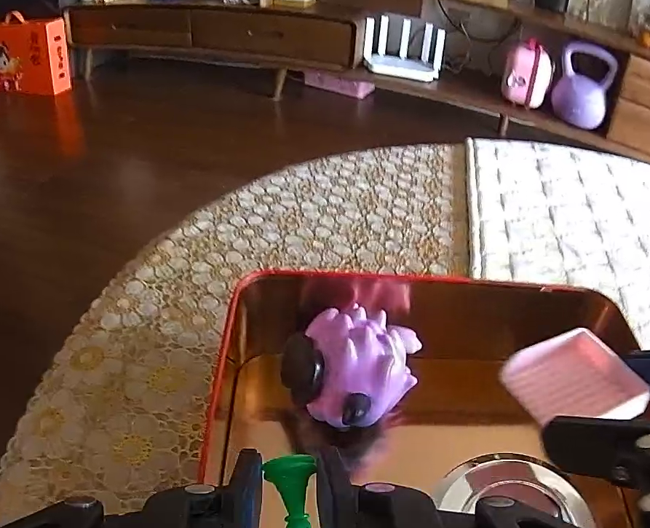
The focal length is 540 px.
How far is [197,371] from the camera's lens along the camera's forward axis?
26.9 cm

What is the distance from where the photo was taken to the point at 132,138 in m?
1.594

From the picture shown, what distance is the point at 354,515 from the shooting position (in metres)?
0.095

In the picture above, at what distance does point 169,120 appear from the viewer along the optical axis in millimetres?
1701

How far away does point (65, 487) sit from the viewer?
0.675ft

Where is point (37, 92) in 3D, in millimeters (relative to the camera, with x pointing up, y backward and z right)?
(718, -1882, -1119)

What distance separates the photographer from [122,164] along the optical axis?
147.1 centimetres

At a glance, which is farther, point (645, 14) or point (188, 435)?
point (645, 14)

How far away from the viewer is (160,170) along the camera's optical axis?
1.450 meters

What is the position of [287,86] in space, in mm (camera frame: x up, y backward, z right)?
(671, -1976, -131)

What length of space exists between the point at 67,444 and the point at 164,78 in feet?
6.636

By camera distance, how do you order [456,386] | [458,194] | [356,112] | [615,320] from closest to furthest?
[615,320], [456,386], [458,194], [356,112]

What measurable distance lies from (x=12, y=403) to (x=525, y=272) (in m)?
0.840

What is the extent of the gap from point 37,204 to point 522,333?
1.354m

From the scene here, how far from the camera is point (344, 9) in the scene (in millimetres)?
1672

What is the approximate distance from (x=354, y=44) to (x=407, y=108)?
350 millimetres

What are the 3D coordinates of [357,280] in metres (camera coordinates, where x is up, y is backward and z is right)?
(-0.007, -0.240, 0.014)

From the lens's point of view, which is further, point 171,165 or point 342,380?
point 171,165

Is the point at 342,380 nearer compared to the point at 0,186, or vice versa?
the point at 342,380

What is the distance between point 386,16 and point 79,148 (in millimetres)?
1071

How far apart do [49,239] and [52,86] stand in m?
1.014

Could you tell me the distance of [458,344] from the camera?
26.5 centimetres

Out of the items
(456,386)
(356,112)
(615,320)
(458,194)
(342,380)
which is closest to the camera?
(342,380)
